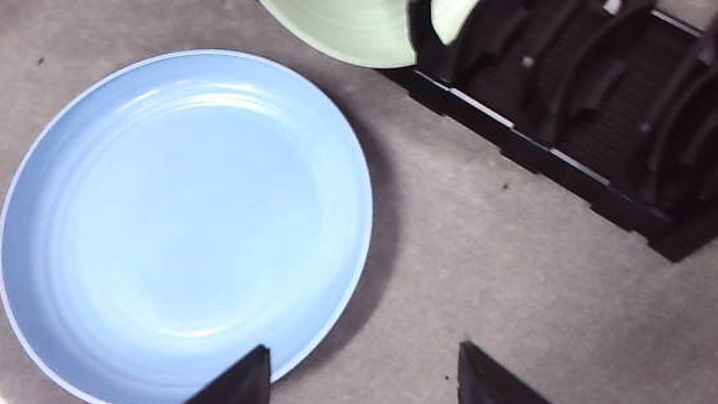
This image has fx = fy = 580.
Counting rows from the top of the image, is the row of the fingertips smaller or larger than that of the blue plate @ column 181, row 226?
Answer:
larger
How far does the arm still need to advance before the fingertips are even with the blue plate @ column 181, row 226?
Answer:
198 mm
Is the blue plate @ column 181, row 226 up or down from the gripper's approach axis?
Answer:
down
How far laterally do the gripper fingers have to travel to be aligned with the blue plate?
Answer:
left: 100 mm
